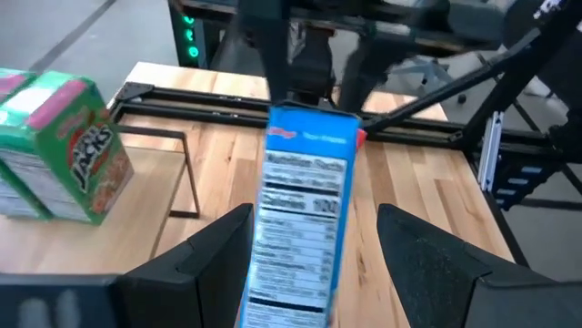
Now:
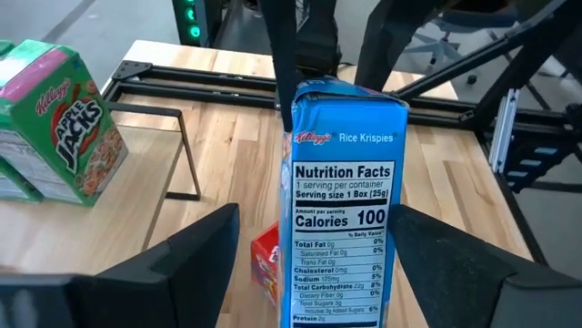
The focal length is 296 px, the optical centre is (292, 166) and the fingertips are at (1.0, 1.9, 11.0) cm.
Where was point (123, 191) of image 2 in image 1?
[129, 210]
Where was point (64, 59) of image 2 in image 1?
[82, 89]
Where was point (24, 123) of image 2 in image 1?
[44, 147]
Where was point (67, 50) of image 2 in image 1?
[85, 80]
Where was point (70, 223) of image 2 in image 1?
[78, 241]
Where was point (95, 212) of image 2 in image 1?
[103, 230]
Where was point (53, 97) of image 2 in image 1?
[71, 124]
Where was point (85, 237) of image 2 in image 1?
[92, 253]
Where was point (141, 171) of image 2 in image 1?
[146, 190]
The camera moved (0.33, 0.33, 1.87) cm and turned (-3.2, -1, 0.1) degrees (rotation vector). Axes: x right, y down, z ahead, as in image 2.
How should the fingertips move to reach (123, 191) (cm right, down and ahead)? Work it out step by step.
Match in image 1: (129, 210)
Lens distortion: small
Without the rotation = (129, 210) rotated by (3.2, 1, -0.1) degrees = (137, 193)
Shift in x = 137 - 123 = 14 px
Pixels from centre = 137 - 292 = -155 px
Depth = (focal length * move right - pixels from centre * move ahead) / shift = (296 * 0.33 - (-155) * 1.87) / 14 = (97.68 - (-289.85)) / 14 = 387.53 / 14 = 27.7 cm
Right of the camera ~ -16.0 cm
Down from the camera ~ 2.4 cm
From the fingertips = (right, down, depth) - fingertips = (-16.0, 2.4, 27.7) - (1.0, 1.9, 11.0) = (-17.0, 0.5, 16.7) cm
If I closed now, would that point be between the fingertips? no
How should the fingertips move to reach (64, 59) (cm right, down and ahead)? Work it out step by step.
Match in image 1: (82, 89)
Lens distortion: small
Without the rotation = (82, 89) rotated by (3.2, 1, -0.1) degrees = (86, 73)
Shift in x = 86 - 64 = 22 px
Pixels from centre = 86 - 292 = -206 px
Depth = (focal length * move right - pixels from centre * move ahead) / shift = (296 * 0.33 - (-206) * 1.87) / 22 = (97.68 - (-385.22)) / 22 = 482.9 / 22 = 21.9 cm
Right of the camera ~ -17.2 cm
Down from the camera ~ -8.1 cm
From the fingertips = (right, down, depth) - fingertips = (-17.2, -8.1, 21.9) - (1.0, 1.9, 11.0) = (-18.2, -10.0, 10.9) cm
If I closed now, would that point be between the fingertips? no
